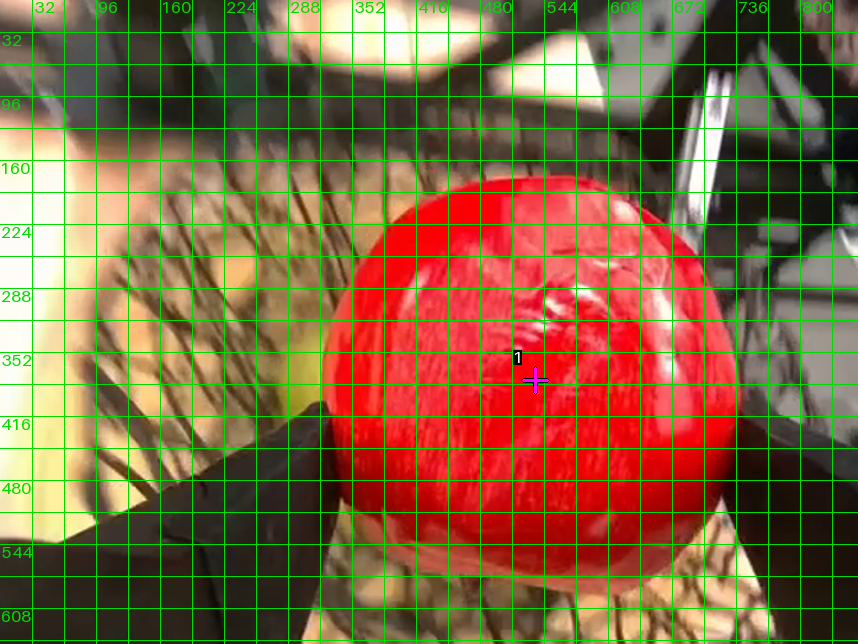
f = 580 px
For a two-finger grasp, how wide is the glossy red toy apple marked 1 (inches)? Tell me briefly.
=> The glossy red toy apple marked 1 has a width of 2.7 inches.
